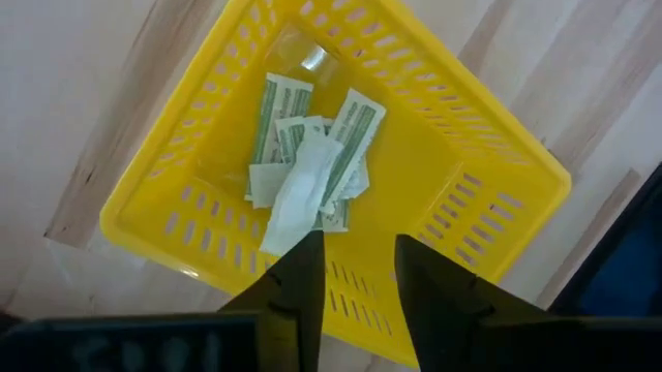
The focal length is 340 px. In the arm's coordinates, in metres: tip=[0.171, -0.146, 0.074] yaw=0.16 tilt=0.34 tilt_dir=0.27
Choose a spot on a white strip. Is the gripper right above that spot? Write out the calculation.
White strip: at (301, 191)
Going straight down, the gripper lands at: (317, 196)
Gap right in the picture ≈ -0.008 m
Gap up in the picture ≈ 0.002 m
Picture right, in the arm's axes = (cos(yaw), sin(yaw)) = (cos(0.16), sin(0.16)) = (0.987, 0.159)
Picture up, in the arm's axes = (-sin(yaw), cos(yaw)) = (-0.159, 0.987)
Move = gap right × picture right + gap up × picture up = -0.008 × (0.987, 0.159) + 0.002 × (-0.159, 0.987) = (-0.008, 0.001) m
Goal = tip + move = (0.171, -0.146) + (-0.008, 0.001) = (0.163, -0.145) m
Distance to move = √((-0.008)² + 0.001²) = 0.008 m
Lined up (within 0.02 m)? 0.008 < 0.02, so yes
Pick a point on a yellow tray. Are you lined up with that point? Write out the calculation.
Yellow tray: at (486, 155)
Going straight down, the gripper lands at: (317, 196)
Gap right in the picture ≈ 0.083 m
Gap up in the picture ≈ 0.016 m
Picture right, in the arm's axes = (cos(yaw), sin(yaw)) = (cos(0.16), sin(0.16)) = (0.987, 0.159)
Picture up, in the arm's axes = (-sin(yaw), cos(yaw)) = (-0.159, 0.987)
Move = gap right × picture right + gap up × picture up = 0.083 × (0.987, 0.159) + 0.016 × (-0.159, 0.987) = (0.079, 0.029) m
Goal = tip + move = (0.171, -0.146) + (0.079, 0.029) = (0.250, -0.117) m
Distance to move = √(0.079² + 0.029²) = 0.084 m
Lined up (within 0.02 m)? 0.084 ≥ 0.02, so no
